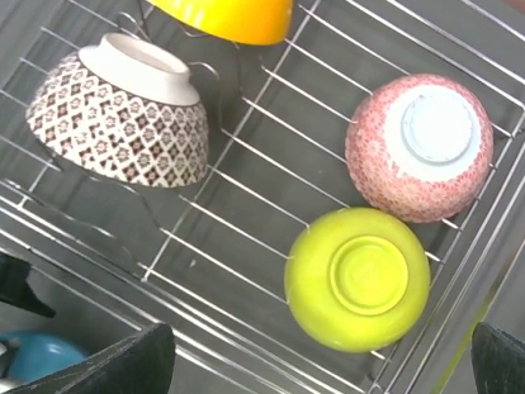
If the pink patterned bowl located at (420, 136) were dragged vertically to the bottom of the photo, would the bottom-right quarter contain it?
yes

If the robot grabbed at the view's centre and missed the lime green bowl located at (355, 273), on which side of the lime green bowl located at (355, 273) did that attempt land, right or left?
left

Would it be wrong to say the pink patterned bowl located at (420, 136) is in the right half of the picture?
no

